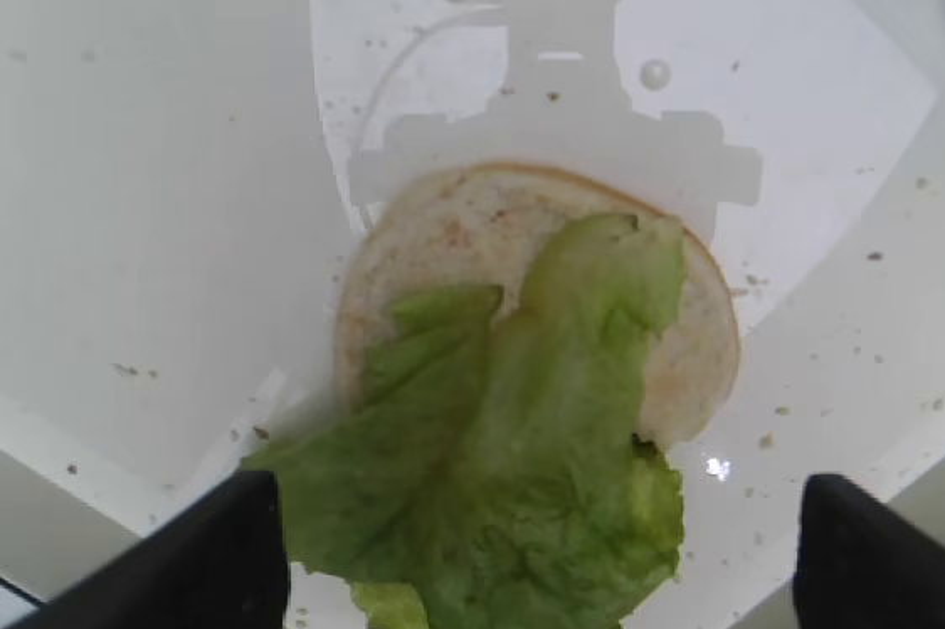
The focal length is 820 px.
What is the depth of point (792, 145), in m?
0.173
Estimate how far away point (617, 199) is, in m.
0.173
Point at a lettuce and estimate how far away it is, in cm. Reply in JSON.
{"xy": [491, 508], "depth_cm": 18.1}
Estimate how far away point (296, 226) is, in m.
0.181
